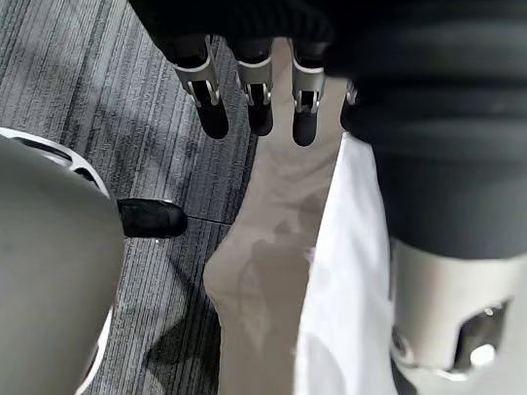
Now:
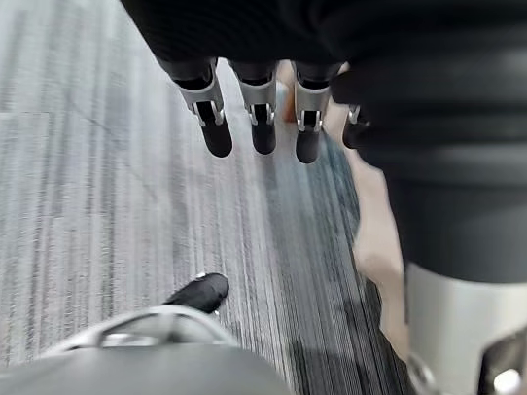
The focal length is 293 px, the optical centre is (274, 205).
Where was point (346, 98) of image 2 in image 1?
on the gripper
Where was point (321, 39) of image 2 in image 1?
on the gripper
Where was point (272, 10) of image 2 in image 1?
on the gripper
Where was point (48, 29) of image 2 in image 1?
out of view
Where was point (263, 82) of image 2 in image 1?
on the gripper
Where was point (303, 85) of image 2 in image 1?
on the gripper
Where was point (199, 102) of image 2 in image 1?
on the gripper
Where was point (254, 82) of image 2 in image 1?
on the gripper
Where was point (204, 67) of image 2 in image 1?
on the gripper
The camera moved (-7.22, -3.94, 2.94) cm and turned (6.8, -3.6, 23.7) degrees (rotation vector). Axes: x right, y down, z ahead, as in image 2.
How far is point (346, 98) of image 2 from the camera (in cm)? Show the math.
Match in image 1: it moves with the camera, so can't triangulate
Estimated depth ≈ 6.2 cm
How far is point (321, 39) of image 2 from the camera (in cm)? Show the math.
Match in image 1: it moves with the camera, so can't triangulate
Estimated depth ≈ 6.4 cm
